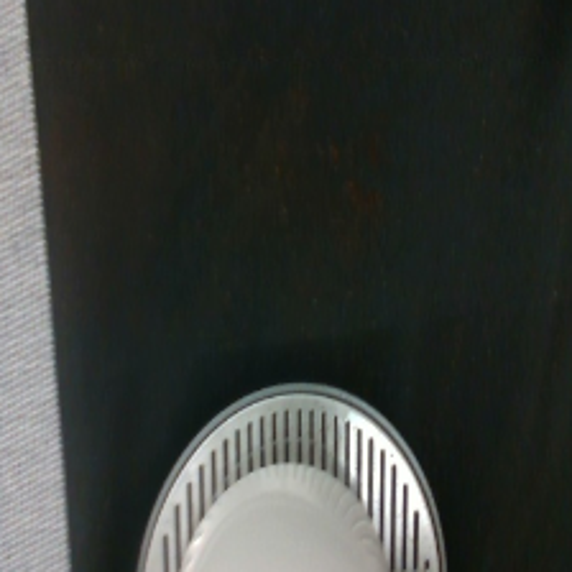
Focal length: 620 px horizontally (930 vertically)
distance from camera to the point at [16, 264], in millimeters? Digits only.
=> 296
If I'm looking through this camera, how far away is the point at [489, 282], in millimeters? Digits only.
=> 316
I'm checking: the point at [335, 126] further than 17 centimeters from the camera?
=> Yes.
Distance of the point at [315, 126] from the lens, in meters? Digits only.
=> 0.300
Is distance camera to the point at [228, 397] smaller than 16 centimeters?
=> No.
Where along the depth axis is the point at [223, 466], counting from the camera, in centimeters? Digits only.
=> 29.1
